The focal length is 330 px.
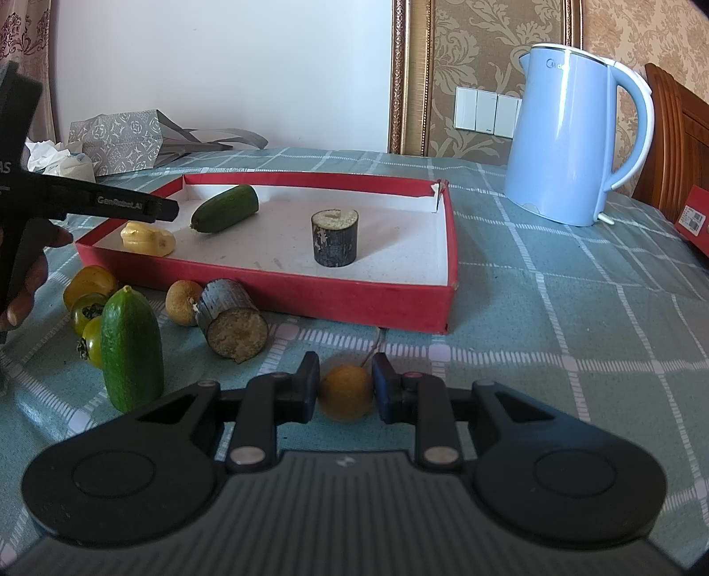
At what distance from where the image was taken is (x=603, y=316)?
0.20 meters

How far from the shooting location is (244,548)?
34mm

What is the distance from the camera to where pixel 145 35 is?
634mm

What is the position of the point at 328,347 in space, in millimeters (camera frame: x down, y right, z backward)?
(38, -9, -187)

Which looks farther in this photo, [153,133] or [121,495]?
[153,133]

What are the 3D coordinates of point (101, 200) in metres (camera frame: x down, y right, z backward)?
(-0.049, -0.148, -0.158)

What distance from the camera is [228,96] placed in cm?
72.8

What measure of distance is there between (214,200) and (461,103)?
1.762 ft

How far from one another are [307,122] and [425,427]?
2.626 ft

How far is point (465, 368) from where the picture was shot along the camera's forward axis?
0.560ft

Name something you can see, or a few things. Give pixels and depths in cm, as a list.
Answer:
- pale blue kettle [571, 132]: 30.6 cm
- yellow fruit [89, 283]: 19.5 cm
- tan round fruit [181, 302]: 18.6 cm
- small round orange-yellow fruit [346, 396]: 12.0 cm
- tipped dark-skinned stalk segment [233, 323]: 16.6 cm
- bench [553, 310]: 21.1 cm

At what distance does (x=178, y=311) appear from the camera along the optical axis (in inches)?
7.32

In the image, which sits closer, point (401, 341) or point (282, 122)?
point (401, 341)

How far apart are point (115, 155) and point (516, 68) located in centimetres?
83.4

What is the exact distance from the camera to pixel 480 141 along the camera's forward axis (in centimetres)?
60.7

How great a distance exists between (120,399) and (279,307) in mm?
110

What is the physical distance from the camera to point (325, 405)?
0.407 ft
